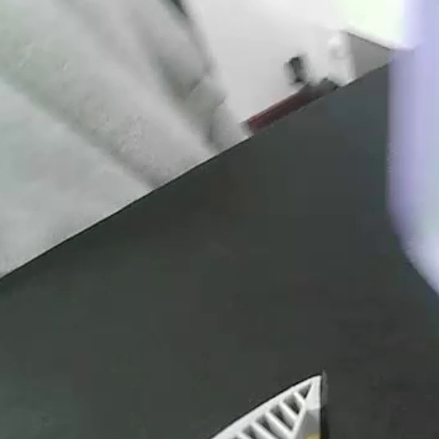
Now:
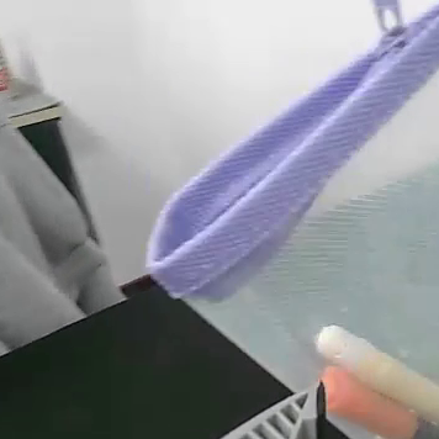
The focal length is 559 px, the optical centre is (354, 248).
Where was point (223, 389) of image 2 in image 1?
[358, 234]
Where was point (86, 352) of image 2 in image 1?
[221, 193]
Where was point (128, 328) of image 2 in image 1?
[259, 170]
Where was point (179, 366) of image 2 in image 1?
[312, 210]
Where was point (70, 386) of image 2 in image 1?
[210, 227]
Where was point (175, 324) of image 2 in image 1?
[304, 166]
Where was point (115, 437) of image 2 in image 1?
[256, 278]
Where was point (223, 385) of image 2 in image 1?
[358, 231]
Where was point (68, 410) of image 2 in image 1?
[211, 250]
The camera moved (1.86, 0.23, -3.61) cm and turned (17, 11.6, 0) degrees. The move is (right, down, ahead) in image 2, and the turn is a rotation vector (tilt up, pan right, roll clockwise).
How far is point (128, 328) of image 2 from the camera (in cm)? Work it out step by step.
In image 1: (259, 170)
Lens distortion: small
Corrected for the turn = (259, 170) rotated by (-17, -11.6, 0) degrees = (135, 338)
Disparity in y = 338 - 328 = 10 px
Pixels from centre = 338 - 248 = 90 px
Depth = (focal length * move down - pixels from centre * move ahead) / disparity = (559 * 0.23 - 90 * (-3.61)) / 10 = (128.57 - (-324.9)) / 10 = 453.47 / 10 = 45.3 cm
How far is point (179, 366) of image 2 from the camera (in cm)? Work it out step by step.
In image 1: (312, 210)
Lens distortion: small
Corrected for the turn = (312, 210) rotated by (-17, -11.6, 0) degrees = (191, 381)
Disparity in y = 381 - 366 = 15 px
Pixels from centre = 381 - 248 = 133 px
Depth = (focal length * move down - pixels from centre * move ahead) / disparity = (559 * 0.23 - 133 * (-3.61)) / 15 = (128.57 - (-480.13)) / 15 = 608.7 / 15 = 40.6 cm
